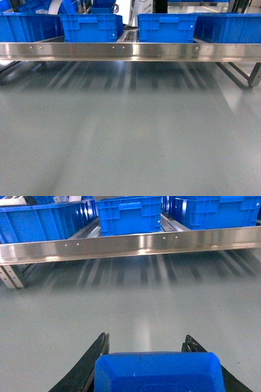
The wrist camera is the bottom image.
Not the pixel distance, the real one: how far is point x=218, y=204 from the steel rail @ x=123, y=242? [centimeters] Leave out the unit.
47.3

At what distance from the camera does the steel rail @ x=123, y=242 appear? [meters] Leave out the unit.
0.789

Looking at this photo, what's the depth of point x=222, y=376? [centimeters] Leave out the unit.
6.1

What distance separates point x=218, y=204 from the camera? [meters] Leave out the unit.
0.750

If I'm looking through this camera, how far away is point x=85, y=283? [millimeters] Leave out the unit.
1179

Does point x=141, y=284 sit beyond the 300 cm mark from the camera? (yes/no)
no

